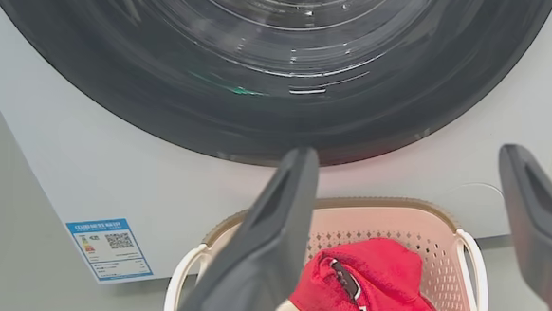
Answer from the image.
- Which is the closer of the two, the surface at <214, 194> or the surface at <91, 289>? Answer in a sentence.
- Comparing the surface at <214, 194> with the surface at <91, 289>, the nearer to the camera is the surface at <214, 194>.
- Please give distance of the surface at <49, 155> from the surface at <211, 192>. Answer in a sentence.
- A string stretched from the surface at <49, 155> to the surface at <211, 192> would measure 6.3 inches.
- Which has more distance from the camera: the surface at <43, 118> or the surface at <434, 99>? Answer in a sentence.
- Checking the surface at <434, 99> against the surface at <43, 118>, the farther from the camera turns out to be the surface at <43, 118>.
